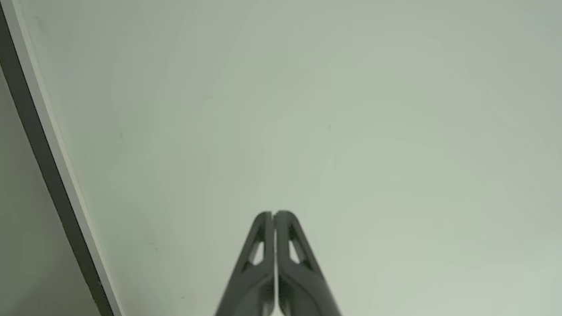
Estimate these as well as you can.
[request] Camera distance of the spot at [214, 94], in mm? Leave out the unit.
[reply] 625
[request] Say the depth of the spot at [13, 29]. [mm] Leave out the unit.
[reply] 559
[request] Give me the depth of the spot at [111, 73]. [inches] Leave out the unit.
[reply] 23.8
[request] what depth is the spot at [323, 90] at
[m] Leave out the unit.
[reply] 0.627
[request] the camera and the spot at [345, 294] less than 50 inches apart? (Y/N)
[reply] Y.
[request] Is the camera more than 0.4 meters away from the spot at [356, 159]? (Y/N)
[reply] Y.
